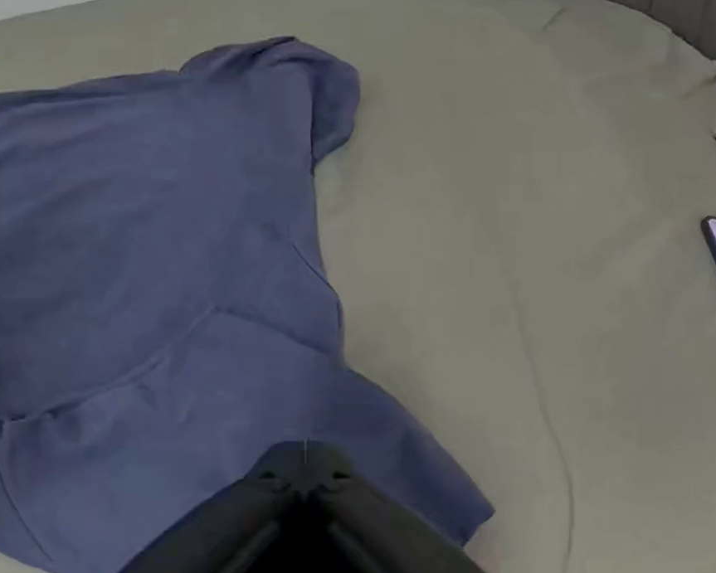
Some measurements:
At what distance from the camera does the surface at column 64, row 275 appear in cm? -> The surface at column 64, row 275 sits 26.6 centimetres from the camera.
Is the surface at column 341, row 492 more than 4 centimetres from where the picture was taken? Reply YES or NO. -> YES
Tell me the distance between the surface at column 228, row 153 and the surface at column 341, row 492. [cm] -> The segment joining the surface at column 228, row 153 and the surface at column 341, row 492 has a length of 32.0 centimetres.
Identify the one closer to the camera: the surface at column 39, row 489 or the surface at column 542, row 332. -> Of the surface at column 39, row 489 and the surface at column 542, row 332, the shallower in depth is the surface at column 39, row 489.
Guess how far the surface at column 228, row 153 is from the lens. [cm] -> From the viewpoint of this photo, the surface at column 228, row 153 is 35.3 centimetres away.
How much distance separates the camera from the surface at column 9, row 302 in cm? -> The distance between the lens and the surface at column 9, row 302 is 24.7 centimetres.
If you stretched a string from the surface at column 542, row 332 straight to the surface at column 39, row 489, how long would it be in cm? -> The surface at column 542, row 332 and the surface at column 39, row 489 sit about 28.0 centimetres from each other.
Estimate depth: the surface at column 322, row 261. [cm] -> In camera coordinates, the surface at column 322, row 261 has a depth of 29.8 centimetres.
